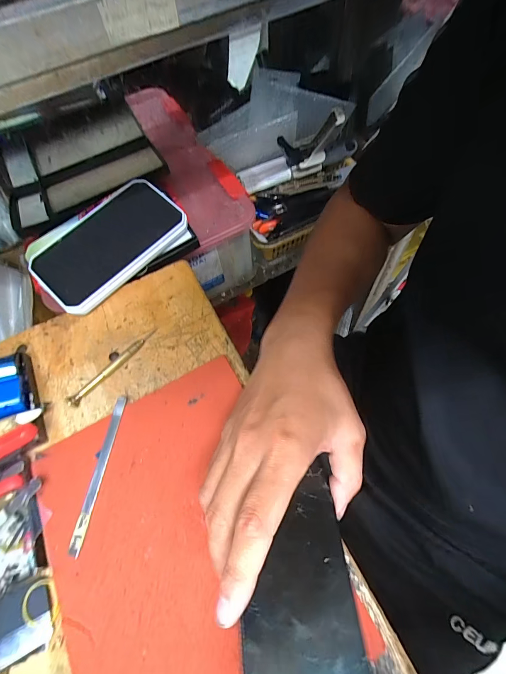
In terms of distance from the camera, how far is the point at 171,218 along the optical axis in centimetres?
37.8

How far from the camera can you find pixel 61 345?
349 millimetres

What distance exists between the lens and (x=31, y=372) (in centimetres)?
32.7

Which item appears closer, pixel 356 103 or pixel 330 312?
pixel 330 312

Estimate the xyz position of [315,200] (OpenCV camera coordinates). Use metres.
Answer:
(0.104, -0.228, 0.533)

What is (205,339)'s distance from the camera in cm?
34.1

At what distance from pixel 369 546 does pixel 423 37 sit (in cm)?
75.7

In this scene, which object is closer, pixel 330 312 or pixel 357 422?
pixel 357 422

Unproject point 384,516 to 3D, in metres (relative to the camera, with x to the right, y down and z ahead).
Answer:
(0.162, 0.222, 0.394)

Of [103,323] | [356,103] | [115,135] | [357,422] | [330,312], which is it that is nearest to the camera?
[357,422]

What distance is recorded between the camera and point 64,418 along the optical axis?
12.35 inches

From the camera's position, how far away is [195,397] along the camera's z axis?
1.014 ft

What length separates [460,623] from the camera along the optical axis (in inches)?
13.92

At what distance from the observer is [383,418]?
37.5 cm

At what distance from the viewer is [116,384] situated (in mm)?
325

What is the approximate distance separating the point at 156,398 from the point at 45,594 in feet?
0.551

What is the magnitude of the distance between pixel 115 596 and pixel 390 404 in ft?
1.050

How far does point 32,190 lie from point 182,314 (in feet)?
1.005

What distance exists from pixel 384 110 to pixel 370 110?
0.043 m

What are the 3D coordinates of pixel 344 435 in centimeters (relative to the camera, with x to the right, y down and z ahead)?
(6.3, 6.8, 21.9)

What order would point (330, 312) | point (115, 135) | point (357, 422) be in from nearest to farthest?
point (357, 422)
point (330, 312)
point (115, 135)

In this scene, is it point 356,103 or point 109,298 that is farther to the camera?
point 356,103

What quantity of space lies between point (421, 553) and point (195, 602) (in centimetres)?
28.3
